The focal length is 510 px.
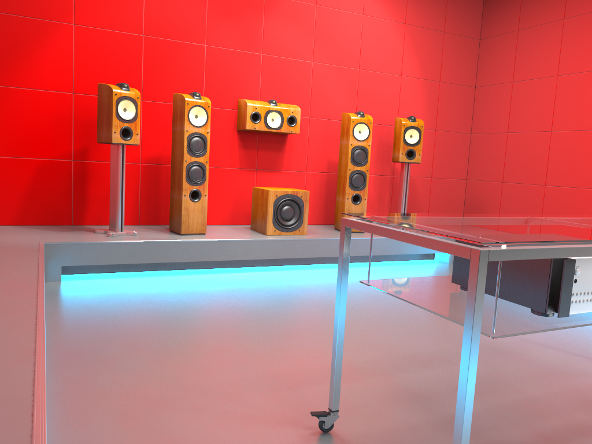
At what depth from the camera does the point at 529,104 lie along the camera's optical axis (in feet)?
16.2

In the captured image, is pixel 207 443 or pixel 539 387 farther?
pixel 539 387

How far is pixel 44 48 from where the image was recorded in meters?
3.72

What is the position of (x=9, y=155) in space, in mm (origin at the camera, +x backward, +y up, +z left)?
(-3714, 479, 2075)

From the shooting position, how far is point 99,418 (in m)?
1.60

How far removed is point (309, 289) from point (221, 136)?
66.8 inches

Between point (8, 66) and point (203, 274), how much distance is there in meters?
2.03

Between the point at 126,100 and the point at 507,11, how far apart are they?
391 centimetres

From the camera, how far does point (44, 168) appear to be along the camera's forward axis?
12.5 feet

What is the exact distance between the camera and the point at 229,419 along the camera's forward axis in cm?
165

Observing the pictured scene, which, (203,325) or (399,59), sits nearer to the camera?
(203,325)

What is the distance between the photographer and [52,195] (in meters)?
3.87

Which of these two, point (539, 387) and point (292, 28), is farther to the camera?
point (292, 28)

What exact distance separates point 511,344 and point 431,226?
1.55 m

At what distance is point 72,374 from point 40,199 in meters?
2.33

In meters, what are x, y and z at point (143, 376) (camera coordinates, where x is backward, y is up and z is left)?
(-1.93, -0.58, 0.57)

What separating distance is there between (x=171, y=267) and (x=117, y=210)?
559 millimetres

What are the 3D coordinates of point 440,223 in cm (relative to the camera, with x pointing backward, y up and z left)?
(-138, 0, -39)

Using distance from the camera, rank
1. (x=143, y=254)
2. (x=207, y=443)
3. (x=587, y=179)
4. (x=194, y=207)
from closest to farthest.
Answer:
1. (x=207, y=443)
2. (x=143, y=254)
3. (x=194, y=207)
4. (x=587, y=179)

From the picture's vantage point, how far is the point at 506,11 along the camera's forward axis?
5189 mm

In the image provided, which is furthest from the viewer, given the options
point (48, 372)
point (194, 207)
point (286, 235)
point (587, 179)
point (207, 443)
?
point (587, 179)

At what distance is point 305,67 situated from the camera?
4.65 metres

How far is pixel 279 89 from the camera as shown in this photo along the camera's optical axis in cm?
456
